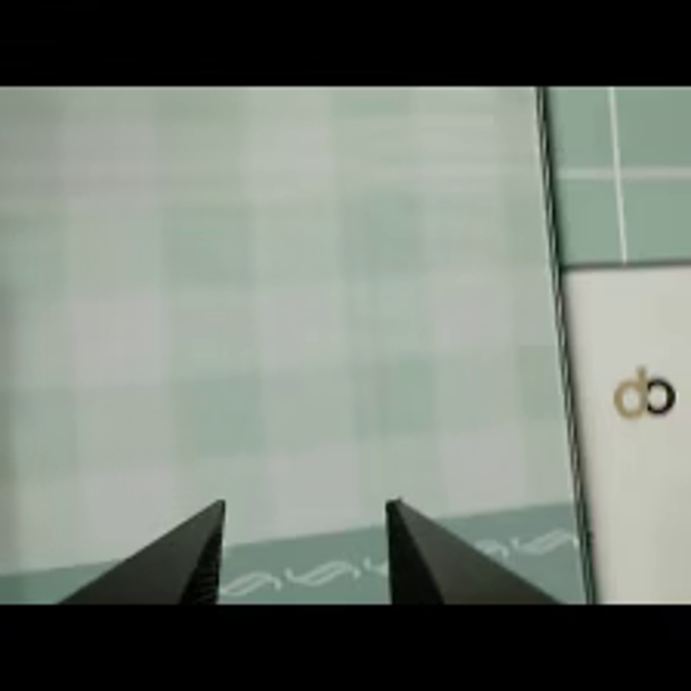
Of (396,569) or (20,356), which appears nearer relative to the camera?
(396,569)

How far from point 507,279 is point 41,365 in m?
0.223

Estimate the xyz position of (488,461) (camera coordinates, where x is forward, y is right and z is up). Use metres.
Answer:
(0.341, 0.091, -0.037)

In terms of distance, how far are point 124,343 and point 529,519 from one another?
209 millimetres

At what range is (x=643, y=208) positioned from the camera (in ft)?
1.215

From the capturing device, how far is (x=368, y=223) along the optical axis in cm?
33.8

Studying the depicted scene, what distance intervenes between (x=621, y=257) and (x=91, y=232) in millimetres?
264

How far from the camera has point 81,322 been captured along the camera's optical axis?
0.310 m

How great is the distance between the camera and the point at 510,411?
13.57 inches

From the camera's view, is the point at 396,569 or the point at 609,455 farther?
the point at 609,455

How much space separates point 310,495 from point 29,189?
18.4cm

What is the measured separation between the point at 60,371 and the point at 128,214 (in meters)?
0.076

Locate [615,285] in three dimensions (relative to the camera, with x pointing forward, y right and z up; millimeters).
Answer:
(365, 163, 51)

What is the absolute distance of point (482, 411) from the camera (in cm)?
34.1

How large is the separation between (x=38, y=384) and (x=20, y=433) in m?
0.023

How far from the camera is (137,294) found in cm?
31.5

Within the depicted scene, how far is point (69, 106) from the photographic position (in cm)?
31.5

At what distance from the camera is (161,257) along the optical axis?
318 millimetres

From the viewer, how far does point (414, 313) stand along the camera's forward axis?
0.338 meters

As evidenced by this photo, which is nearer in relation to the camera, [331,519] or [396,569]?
[396,569]

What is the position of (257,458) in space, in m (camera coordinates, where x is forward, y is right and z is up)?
(0.321, -0.019, -0.034)
